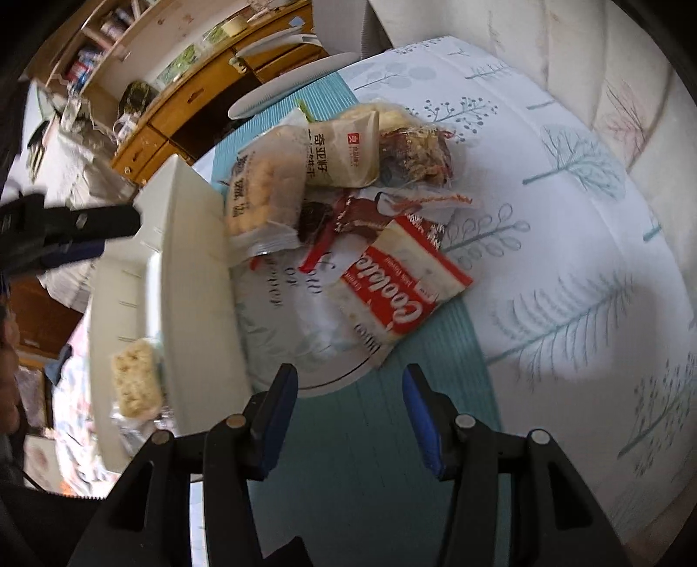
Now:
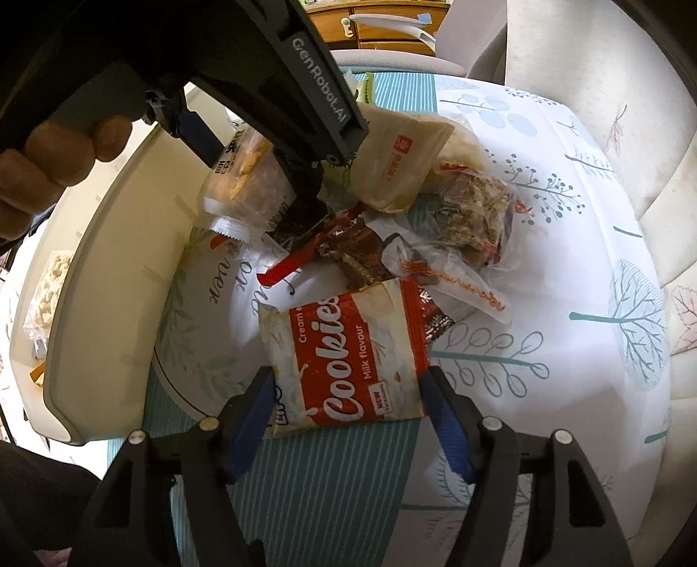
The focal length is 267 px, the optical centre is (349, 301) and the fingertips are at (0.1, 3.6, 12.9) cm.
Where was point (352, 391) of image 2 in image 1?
[406, 298]
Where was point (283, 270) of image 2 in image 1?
[316, 257]
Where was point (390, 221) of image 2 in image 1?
[371, 188]
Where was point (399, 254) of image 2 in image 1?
[388, 203]
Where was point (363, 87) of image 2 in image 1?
[302, 111]
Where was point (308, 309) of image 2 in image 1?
[351, 269]
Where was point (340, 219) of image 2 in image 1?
[337, 207]
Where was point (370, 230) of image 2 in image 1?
[362, 199]
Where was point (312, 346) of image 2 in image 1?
[366, 288]
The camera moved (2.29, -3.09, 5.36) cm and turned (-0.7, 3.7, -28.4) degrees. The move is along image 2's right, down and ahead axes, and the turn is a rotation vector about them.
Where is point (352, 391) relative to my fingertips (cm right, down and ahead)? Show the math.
In image 1: (406, 298)
Lens distortion: small
Corrected for the turn = (406, 298) rotated by (0.7, -3.7, 28.4) degrees = (384, 318)
Shift in y = 318 - 391 = -73 px
Pixels from centre = 318 - 301 = 17 px
Depth = (focal length * move down - pixels from centre * move ahead) / shift = (267 * (-3.09) - 17 * 5.36) / (-73) = (-825.03 - 91.12) / (-73) = -916.15 / (-73) = 12.5 cm
Right of the camera: about 0.1 cm
Down from the camera: about 4.4 cm
Offset = (right, down, depth) - fingertips = (0.1, 4.4, 12.5) - (0.1, 3.6, 12.9) = (0.0, 0.8, -0.4) cm
Between the fingers? yes
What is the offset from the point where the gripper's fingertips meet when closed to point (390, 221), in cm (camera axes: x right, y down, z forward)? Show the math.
In image 1: (371, 188)
Lens distortion: too large to triangulate
Depth: about 14.4 cm
Right of the camera = (x - centre x) * depth / focal length = (390 - 349) * 14.4 / 267 = 2.2 cm
Down from the camera = (y - centre y) * depth / focal length = (221 - 301) * 14.4 / 267 = -4.3 cm
Offset = (right, down, depth) - fingertips = (2.2, -4.3, 14.4) - (0.1, 3.6, 12.9) = (2.1, -7.9, 1.5) cm
Between the fingers? no
